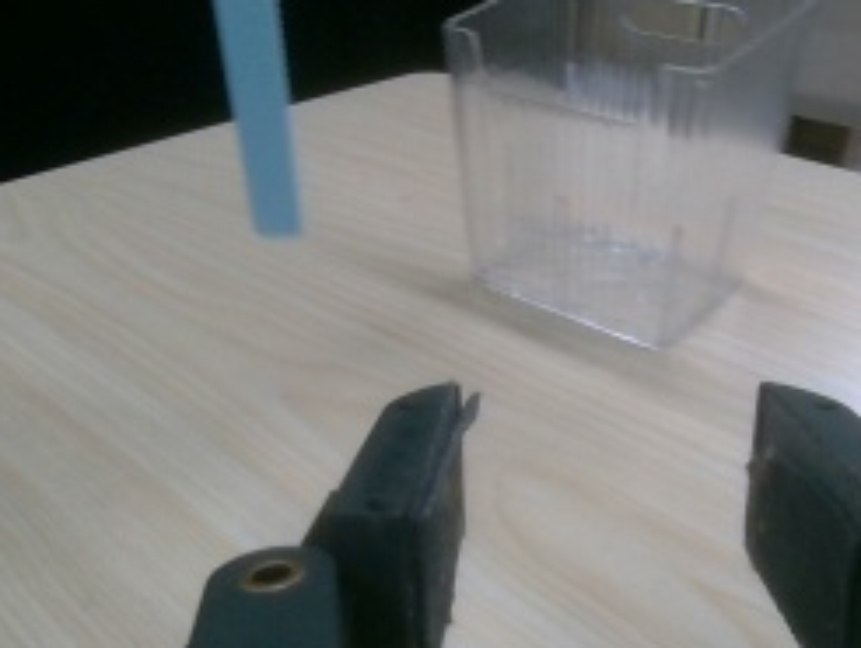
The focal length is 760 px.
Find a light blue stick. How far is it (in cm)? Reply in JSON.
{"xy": [257, 89], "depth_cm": 16.1}
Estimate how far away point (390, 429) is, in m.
0.087
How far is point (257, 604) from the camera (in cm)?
6.2
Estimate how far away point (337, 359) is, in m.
0.291
